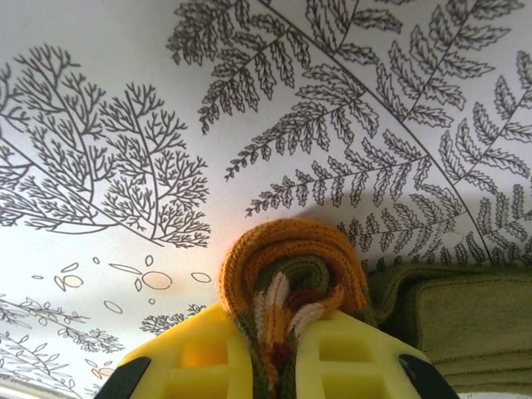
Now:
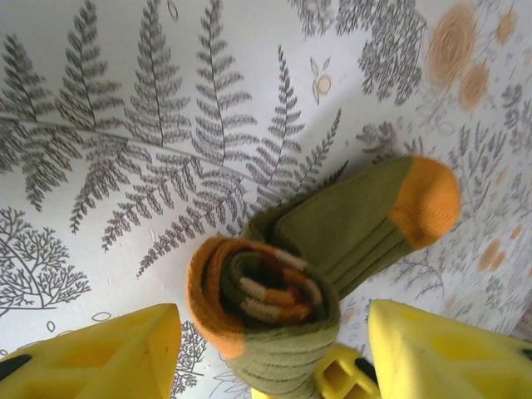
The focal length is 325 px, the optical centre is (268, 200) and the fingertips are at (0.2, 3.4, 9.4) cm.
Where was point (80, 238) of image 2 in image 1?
[229, 188]
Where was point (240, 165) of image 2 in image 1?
[475, 194]
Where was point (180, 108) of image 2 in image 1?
[468, 79]
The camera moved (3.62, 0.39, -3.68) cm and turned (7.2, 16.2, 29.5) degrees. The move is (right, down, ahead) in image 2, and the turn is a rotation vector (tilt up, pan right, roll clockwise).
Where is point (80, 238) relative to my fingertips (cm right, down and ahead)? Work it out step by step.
Same point in image 1: (229, 188)
Lens distortion: small
Corrected for the turn = (229, 188) rotated by (-7.2, -16.2, -29.5) degrees = (143, 275)
Parallax in x = 143 - 80 = 63 px
Pixels from centre = 143 - 268 = -125 px
Depth = (focal length * move right - pixels from centre * move ahead) / parallax = (325 * 3.62 - (-125) * (-3.68)) / 63 = (1176.5 - 460) / 63 = 716.5 / 63 = 11.4 cm
Right of the camera = (x - centre x) * depth / focal length = (80 - 268) * 11.4 / 325 = -6.6 cm
Down from the camera = (y - centre y) * depth / focal length = (238 - 200) * 11.4 / 325 = 1.3 cm
Offset = (right, down, depth) - fingertips = (-6.6, 1.3, 11.4) - (0.2, 3.4, 9.4) = (-6.8, -2.1, 2.0) cm
Between the fingers? no
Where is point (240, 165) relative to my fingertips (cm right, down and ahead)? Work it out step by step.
Same point in image 1: (475, 194)
Lens distortion: small
Corrected for the turn = (475, 194) rotated by (-7.2, -16.2, -29.5) degrees = (349, 165)
Parallax in x = 349 - 240 = 109 px
Pixels from centre = 349 - 268 = 81 px
Depth = (focal length * move right - pixels from centre * move ahead) / parallax = (325 * 3.62 - 81 * (-3.68)) / 109 = (1176.5 - (-298.08)) / 109 = 1474.58 / 109 = 13.5 cm
Right of the camera = (x - centre x) * depth / focal length = (240 - 268) * 13.5 / 325 = -1.2 cm
Down from the camera = (y - centre y) * depth / focal length = (165 - 200) * 13.5 / 325 = -1.5 cm
Offset = (right, down, depth) - fingertips = (-1.2, -1.5, 13.5) - (0.2, 3.4, 9.4) = (-1.4, -4.9, 4.1) cm
Between the fingers? no
